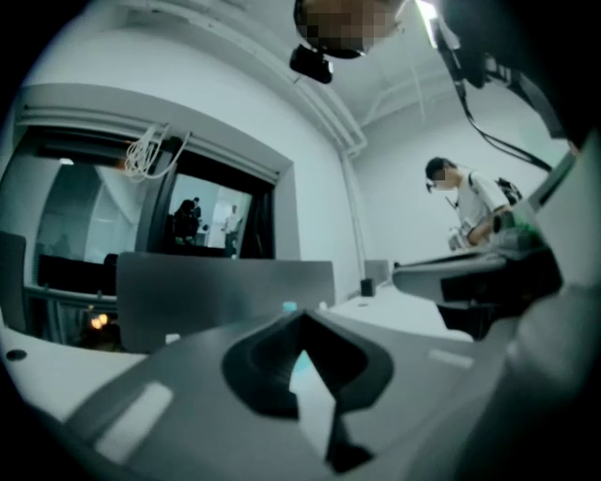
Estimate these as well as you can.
- closer to viewer the surface at <400, 155> vs the surface at <300, 176>: surface at <300, 176>
- the surface at <405, 245> z-depth (m): 1.57
- the surface at <396, 183> camera range (m): 1.69
- depth at the surface at <395, 293> (m): 0.81
- range to the surface at <341, 191> (m): 1.66
- the surface at <293, 279> camera distance (m): 0.52
